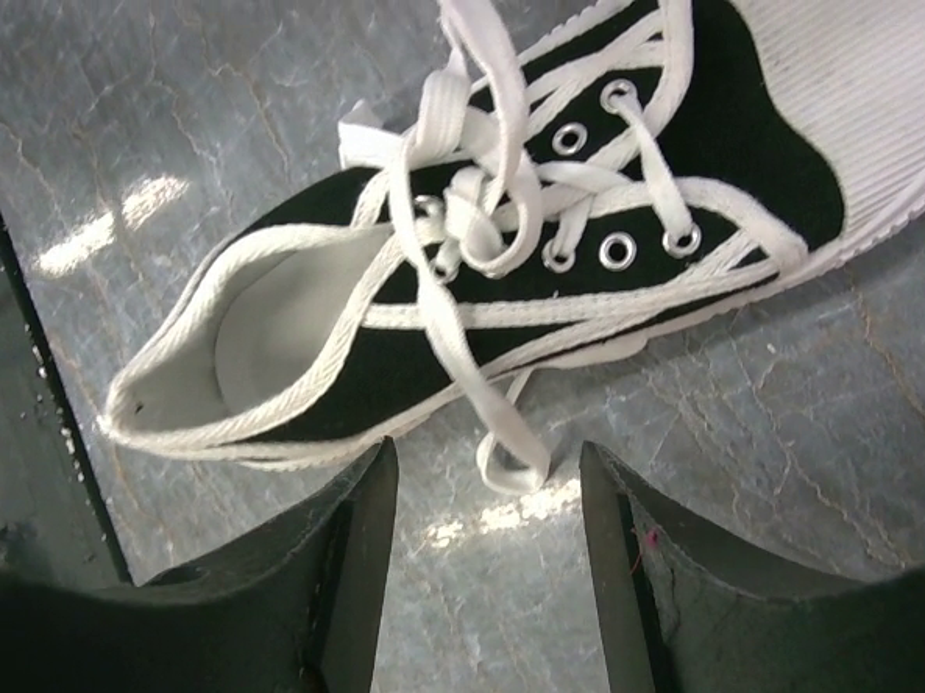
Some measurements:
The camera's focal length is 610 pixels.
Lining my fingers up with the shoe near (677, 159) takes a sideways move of 1.8 inches to the right.
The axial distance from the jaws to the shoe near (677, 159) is 2.1 inches.
